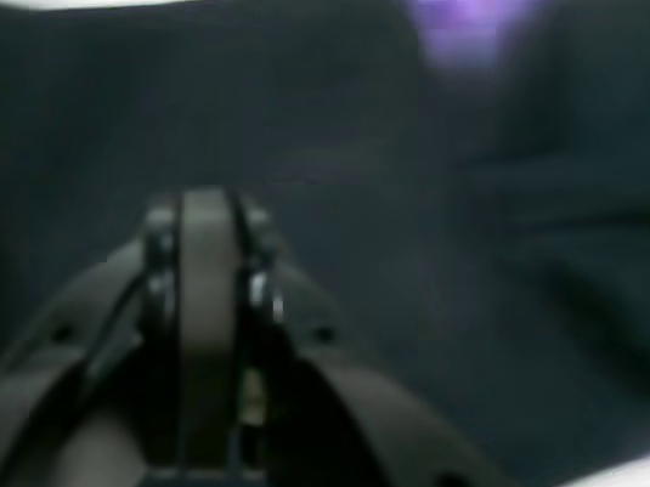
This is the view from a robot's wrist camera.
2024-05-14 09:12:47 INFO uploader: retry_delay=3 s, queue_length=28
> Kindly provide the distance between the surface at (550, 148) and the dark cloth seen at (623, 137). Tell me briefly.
About 1.8 inches.
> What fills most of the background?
A dark, cloth-like surface fills most of the background.
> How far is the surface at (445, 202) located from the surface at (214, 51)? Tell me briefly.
About 4.2 inches.
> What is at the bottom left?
Gripper
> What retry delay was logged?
The logged retry delay was 3 s.
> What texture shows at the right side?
Blurry folds or creases show at the right side.
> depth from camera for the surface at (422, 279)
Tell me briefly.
Somewhere near 10.1 inches.
